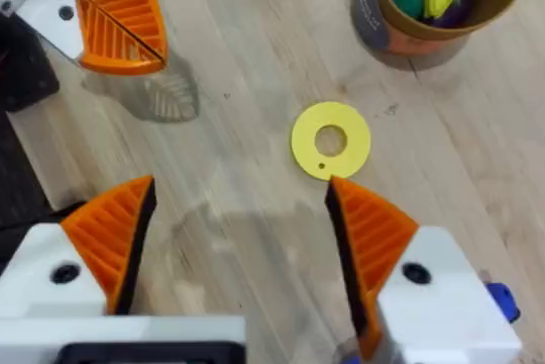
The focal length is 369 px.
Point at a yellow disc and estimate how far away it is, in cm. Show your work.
Position in the image: (330, 139)
Endpoints: (292, 141), (370, 141)
Size in the image = 370 - 292 = 78 px
Real size ≈ 8.7 cm
Distance = focal length * real size / size in the image = 369 * 8.7 / 78 = 41.2 cm
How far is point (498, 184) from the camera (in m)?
0.427
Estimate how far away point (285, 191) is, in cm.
42.9
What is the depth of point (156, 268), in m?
0.427
